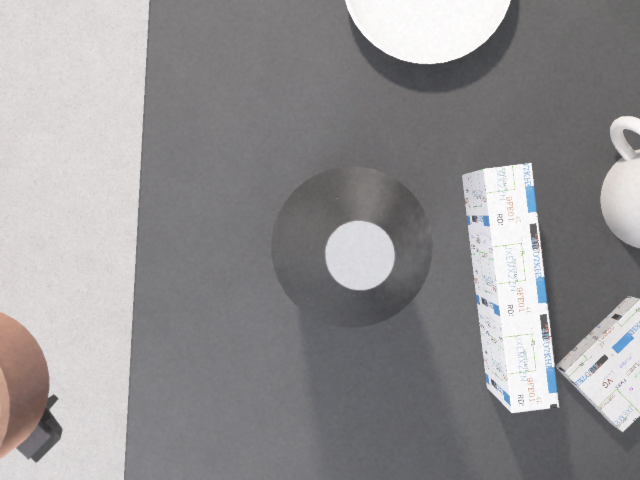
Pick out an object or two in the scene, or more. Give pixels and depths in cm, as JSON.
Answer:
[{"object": "box", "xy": [510, 287], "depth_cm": 54.3}]

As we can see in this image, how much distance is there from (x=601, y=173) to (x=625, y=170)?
0.037m

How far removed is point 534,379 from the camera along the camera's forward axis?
546 millimetres

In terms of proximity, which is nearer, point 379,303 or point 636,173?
point 379,303

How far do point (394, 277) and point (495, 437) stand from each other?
1.112ft

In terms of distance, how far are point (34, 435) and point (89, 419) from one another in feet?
4.259

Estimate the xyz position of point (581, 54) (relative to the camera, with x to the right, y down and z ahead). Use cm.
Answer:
(22.4, -15.9, 61.9)

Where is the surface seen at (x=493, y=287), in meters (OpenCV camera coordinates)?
(0.134, 0.037, 0.556)

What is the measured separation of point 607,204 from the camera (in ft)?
1.999

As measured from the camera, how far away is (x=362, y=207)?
349 millimetres

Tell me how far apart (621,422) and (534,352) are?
0.128m

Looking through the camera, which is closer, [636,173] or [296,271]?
[296,271]

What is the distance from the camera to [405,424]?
0.631 m

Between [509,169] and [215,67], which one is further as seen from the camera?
[215,67]

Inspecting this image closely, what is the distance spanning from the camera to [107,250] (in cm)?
156.4

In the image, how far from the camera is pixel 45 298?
156.8 centimetres

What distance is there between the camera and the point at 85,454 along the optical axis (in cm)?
158.0

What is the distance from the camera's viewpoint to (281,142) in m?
0.621
